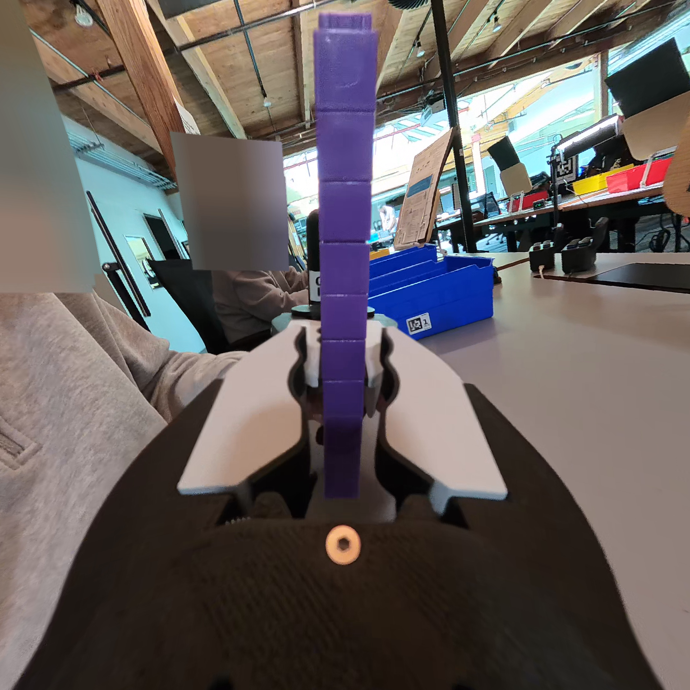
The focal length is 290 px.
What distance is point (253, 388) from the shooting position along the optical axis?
90mm

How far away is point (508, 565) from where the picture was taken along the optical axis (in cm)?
4.9

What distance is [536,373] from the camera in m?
0.33

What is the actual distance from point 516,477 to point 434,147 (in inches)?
59.58

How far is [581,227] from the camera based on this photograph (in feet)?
6.45

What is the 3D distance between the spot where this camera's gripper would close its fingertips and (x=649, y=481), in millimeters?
223

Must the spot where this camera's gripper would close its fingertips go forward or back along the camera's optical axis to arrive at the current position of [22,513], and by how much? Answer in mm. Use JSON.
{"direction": "forward", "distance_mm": 31}

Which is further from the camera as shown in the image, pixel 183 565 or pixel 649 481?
pixel 649 481

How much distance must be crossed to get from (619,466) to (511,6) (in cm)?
705.8

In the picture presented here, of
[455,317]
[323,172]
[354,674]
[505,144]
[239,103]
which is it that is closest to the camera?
[354,674]

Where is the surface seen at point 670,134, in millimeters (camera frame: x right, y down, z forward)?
(1555, -1005, 1385)

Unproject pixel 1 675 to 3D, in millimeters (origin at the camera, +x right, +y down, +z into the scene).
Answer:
(-168, 162, 142)

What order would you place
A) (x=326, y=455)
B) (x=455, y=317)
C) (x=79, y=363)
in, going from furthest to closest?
(x=455, y=317), (x=79, y=363), (x=326, y=455)

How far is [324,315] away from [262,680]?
92mm

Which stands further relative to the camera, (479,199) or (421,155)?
(479,199)

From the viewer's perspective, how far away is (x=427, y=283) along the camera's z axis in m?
0.48

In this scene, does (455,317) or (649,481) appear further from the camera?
(455,317)

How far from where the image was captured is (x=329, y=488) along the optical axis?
0.14 m

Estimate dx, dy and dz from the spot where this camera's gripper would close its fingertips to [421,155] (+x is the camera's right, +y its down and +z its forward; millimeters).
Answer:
(357, -873, 1201)

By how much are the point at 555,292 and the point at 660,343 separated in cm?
25.1

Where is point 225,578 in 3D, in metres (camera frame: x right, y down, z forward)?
(-0.019, 0.037, 0.046)

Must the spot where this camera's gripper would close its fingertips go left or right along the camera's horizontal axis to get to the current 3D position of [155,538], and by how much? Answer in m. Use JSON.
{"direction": "left", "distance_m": 0.035}

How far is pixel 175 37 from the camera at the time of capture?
2675mm

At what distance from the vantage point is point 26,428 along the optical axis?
0.20 metres

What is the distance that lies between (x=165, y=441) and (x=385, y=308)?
1.444 ft

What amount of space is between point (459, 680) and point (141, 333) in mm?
415

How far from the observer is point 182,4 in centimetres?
161.2
